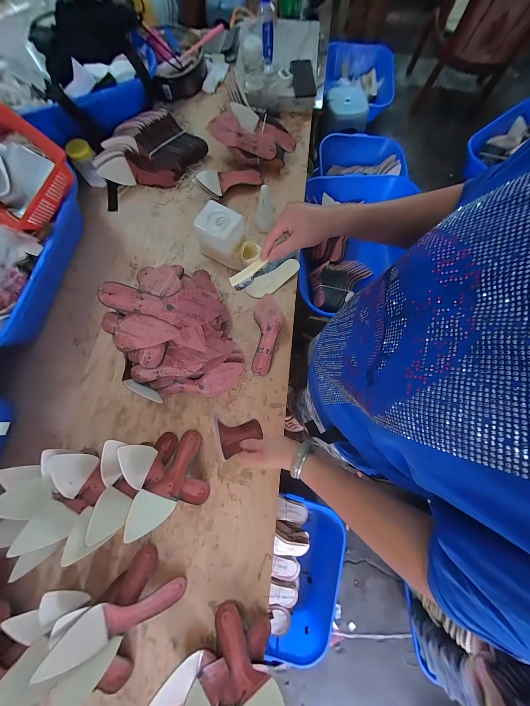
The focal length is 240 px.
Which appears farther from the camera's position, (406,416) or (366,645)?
(366,645)

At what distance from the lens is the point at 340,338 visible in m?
0.345

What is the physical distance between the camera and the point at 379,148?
1.410 meters

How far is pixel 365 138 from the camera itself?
1.397 m

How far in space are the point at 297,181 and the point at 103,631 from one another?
1.358 meters

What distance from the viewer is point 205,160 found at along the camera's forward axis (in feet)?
2.758

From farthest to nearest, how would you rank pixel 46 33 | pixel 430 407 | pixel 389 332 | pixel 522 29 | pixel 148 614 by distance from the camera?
pixel 522 29, pixel 46 33, pixel 148 614, pixel 389 332, pixel 430 407

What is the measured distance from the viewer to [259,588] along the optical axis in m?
0.569

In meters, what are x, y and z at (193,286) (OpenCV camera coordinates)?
(-0.197, -0.183, 0.649)

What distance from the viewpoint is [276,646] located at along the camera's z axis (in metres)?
1.019

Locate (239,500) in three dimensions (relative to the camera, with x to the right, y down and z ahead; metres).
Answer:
(-0.066, 0.384, 0.615)

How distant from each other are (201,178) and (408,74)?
7.571 ft

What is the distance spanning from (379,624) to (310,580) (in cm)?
40.1

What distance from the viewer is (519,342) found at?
0.154 meters

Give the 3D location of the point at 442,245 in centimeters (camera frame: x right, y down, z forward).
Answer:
(15.5, -9.4, 20.7)

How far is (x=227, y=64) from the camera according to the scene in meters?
0.880

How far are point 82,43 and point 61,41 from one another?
0.051 m

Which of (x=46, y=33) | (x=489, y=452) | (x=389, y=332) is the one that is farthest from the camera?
(x=46, y=33)

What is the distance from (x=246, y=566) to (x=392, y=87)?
2790 mm

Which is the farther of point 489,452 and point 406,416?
point 406,416

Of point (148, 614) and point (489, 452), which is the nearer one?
point (489, 452)

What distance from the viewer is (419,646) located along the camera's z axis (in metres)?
0.998

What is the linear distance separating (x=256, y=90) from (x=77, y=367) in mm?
1104
